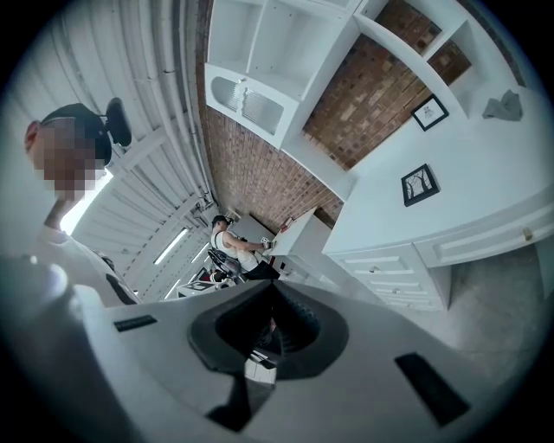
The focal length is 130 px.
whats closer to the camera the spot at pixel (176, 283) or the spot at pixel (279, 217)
The spot at pixel (279, 217)
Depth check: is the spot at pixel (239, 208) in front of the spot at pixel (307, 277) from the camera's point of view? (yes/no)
No
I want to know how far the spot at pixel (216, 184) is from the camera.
9.0 feet
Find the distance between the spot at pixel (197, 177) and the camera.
7.4 feet
